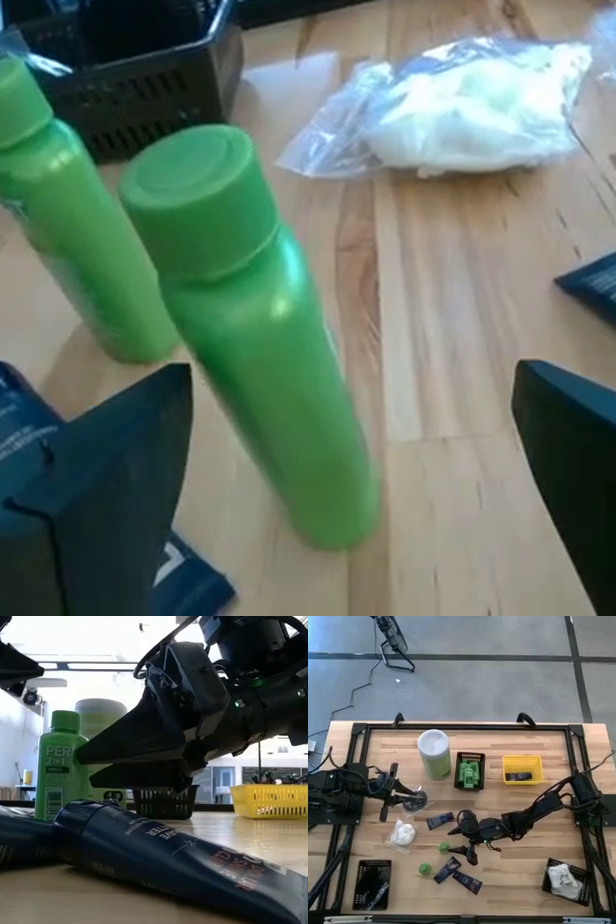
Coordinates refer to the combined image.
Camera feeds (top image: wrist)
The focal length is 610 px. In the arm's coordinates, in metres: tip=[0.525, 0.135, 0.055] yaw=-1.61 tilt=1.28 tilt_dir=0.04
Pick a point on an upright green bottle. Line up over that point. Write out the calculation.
Upright green bottle: pixel (256, 354)
Going straight down, the gripper lands at: (414, 531)
Offset right in the image ≈ -0.015 m
Offset up in the image ≈ -0.005 m (measured in the arm's xy plane; from this camera angle, the point appears above the landing spot)
Image right, in the arm's axes = (cos(yaw), sin(yaw)) = (cos(-1.61), sin(-1.61)) = (-0.039, -0.999)
Image up, in the arm's axes = (-sin(yaw), cos(yaw)) = (0.999, -0.039)
Move = offset right · image right + offset up · image up = -0.015 · (-0.039, -0.999) + (-0.005) · (0.999, -0.039) = (-0.004, 0.015) m
Goal = tip + move = (0.525, 0.135) + (-0.004, 0.015) = (0.521, 0.150) m
Distance to move = √((-0.004)² + 0.015²) = 0.016 m
Lined up to begin with (within 0.02 m)? 0.016 < 0.02, so yes
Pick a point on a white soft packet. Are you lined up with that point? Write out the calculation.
White soft packet: pixel (474, 100)
Going straight down, the gripper lands at: (414, 531)
Offset right in the image ≈ 0.048 m
Offset up in the image ≈ 0.142 m
Image right, in the arm's axes = (cos(yaw), sin(yaw)) = (cos(-1.61), sin(-1.61)) = (-0.039, -0.999)
Image up, in the arm's axes = (-sin(yaw), cos(yaw)) = (0.999, -0.039)
Move = offset right · image right + offset up · image up = 0.048 · (-0.039, -0.999) + 0.142 · (0.999, -0.039) = (0.140, -0.053) m
Goal = tip + move = (0.525, 0.135) + (0.140, -0.053) = (0.665, 0.082) m
Distance to move = √(0.140² + (-0.053)²) = 0.150 m
Lined up (within 0.02 m)? 0.150 ≥ 0.02, so no
